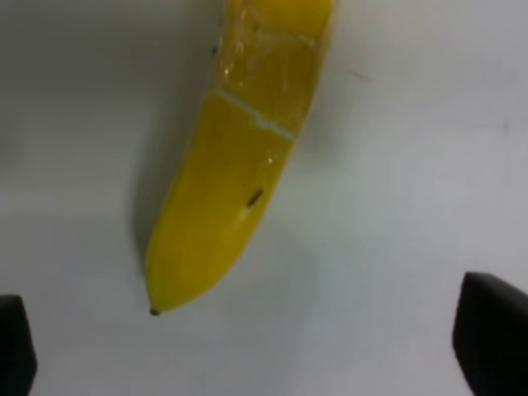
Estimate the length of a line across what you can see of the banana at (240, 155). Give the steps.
Real size ~ 3.1 cm
Edge pixels: (191, 140), (283, 169)
Apparent size = sqrt((283 - 191)**2 + (169 - 140)**2) = 96 px
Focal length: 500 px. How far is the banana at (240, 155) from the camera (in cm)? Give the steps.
Depth = focal length * real size / apparent size = 500 * 3.1 / 96 = 16.1 cm
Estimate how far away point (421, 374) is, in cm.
22.2
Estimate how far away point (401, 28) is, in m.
0.172
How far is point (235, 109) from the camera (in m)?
0.154
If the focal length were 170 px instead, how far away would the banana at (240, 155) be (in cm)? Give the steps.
Depth = focal length * real size / apparent size = 170 * 3.1 / 96 = 5.5 cm
